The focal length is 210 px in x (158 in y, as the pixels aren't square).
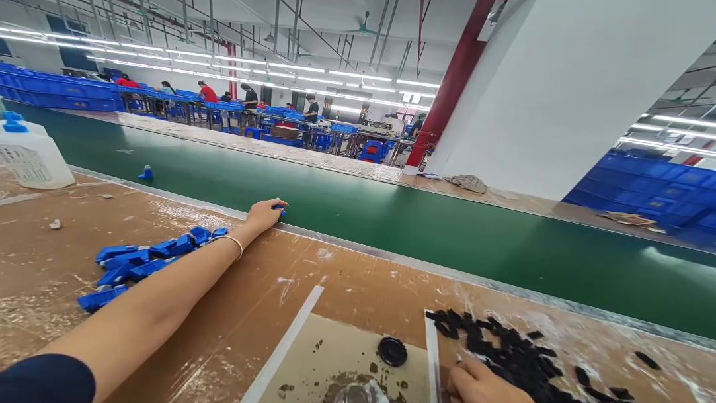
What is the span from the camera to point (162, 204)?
0.500 meters

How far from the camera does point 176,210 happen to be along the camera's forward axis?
48.7cm

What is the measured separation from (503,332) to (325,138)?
570.1cm

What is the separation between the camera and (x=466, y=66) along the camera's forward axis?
155.9 centimetres

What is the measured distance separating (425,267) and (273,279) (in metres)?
0.294

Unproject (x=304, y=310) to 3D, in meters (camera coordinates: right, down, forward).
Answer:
(-0.076, 0.204, 0.307)

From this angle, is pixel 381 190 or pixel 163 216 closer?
pixel 163 216

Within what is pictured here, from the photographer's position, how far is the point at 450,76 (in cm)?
151.4

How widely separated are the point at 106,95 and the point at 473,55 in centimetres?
303.1

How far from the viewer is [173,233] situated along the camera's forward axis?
411mm

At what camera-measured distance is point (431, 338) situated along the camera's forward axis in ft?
1.017

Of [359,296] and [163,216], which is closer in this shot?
[359,296]

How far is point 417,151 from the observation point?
1.927 metres

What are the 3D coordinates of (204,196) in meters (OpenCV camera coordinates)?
(-0.544, -0.027, 0.721)

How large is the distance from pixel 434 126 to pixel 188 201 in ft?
6.217

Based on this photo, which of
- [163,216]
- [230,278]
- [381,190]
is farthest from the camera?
[381,190]

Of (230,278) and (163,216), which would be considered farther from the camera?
(163,216)

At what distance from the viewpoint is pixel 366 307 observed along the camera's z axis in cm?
33.2

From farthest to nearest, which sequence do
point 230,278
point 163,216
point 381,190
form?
point 381,190 > point 163,216 > point 230,278

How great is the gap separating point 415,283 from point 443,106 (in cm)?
189.6

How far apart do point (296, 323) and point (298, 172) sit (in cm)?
80.6

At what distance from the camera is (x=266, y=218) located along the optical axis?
43.1cm

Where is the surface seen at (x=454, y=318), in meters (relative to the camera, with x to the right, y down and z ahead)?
(0.146, 0.234, 0.341)
